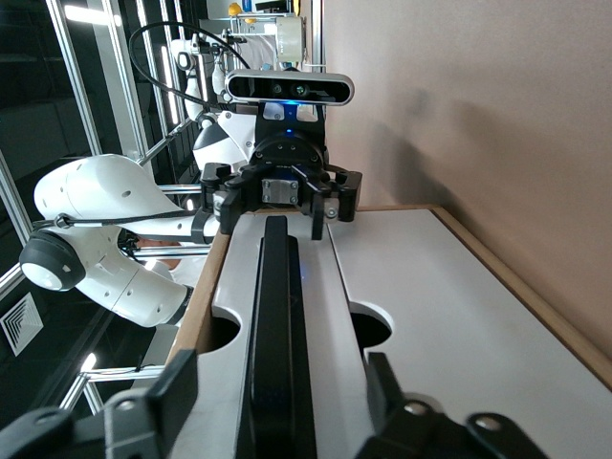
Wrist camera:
farther from lens, the bar at pixel x=275, y=325 or the point at x=494, y=316 = the point at x=494, y=316
the point at x=418, y=114 distance to camera = 0.406 m
dist the bar at pixel x=275, y=325 to the point at x=539, y=294 = 0.163 m
the point at x=494, y=316 / the point at x=475, y=98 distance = 0.173 m
farther object (the point at x=384, y=303 | the point at x=558, y=357) = the point at x=384, y=303
estimated depth of the point at x=314, y=416 = 0.142 m
